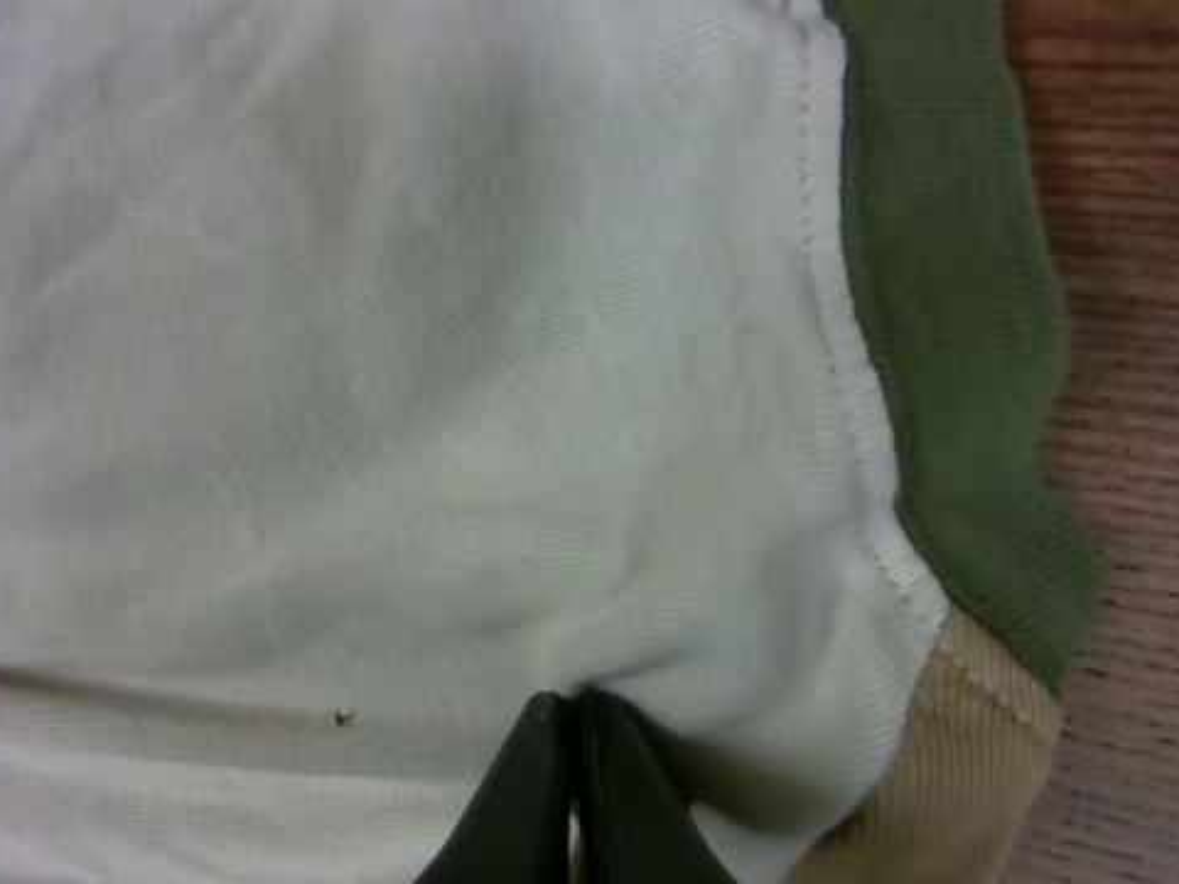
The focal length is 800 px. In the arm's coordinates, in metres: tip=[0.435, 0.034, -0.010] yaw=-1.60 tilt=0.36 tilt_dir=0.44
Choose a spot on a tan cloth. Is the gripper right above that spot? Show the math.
Tan cloth: at (929, 833)
Spot straight below the gripper: (595, 717)
Offset right in the image: about 0.038 m
Offset up in the image: about -0.008 m
Image right, in the arm's axes = (cos(yaw), sin(yaw)) = (cos(-1.60), sin(-1.60)) = (-0.029, -1.000)
Image up, in the arm's axes = (-sin(yaw), cos(yaw)) = (1.000, -0.029)
Move = offset right * image right + offset up * image up = 0.038 * (-0.029, -1.000) + (-0.008) * (1.000, -0.029) = (-0.009, -0.038) m
Target = tip + move = (0.435, 0.034) + (-0.009, -0.038) = (0.426, -0.004) m
Length of the move = sqrt((-0.009)^2 + (-0.038)^2) = 0.039 m
Lined up (within 0.02 m)? 0.039 >= 0.02, so no
